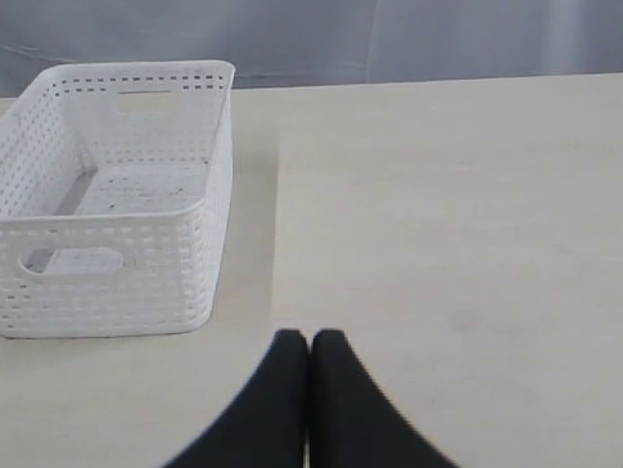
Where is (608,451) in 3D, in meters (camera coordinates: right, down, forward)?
(0.139, 0.102, 0.307)

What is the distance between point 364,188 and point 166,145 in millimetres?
170

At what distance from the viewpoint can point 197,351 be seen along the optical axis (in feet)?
1.185

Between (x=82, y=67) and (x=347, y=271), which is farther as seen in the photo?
(x=82, y=67)

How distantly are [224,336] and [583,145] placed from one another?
0.354m

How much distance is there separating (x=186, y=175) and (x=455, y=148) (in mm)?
229

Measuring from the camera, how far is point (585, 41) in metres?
0.863

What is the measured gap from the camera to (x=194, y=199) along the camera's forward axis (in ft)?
1.600

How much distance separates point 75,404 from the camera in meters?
0.334

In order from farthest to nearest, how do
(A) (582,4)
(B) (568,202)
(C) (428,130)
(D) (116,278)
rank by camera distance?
1. (A) (582,4)
2. (C) (428,130)
3. (B) (568,202)
4. (D) (116,278)

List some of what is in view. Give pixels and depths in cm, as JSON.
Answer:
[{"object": "white basket", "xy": [94, 197], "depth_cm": 49.3}]

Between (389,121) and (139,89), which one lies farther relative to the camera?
(389,121)

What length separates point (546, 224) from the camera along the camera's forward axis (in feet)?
1.488

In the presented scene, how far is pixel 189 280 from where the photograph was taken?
0.355 meters

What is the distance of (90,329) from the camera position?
1.229 ft

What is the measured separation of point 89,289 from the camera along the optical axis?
1.163 ft

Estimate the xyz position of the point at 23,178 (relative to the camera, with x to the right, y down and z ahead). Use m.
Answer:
(-0.200, -0.039, 0.437)

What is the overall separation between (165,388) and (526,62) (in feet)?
2.375
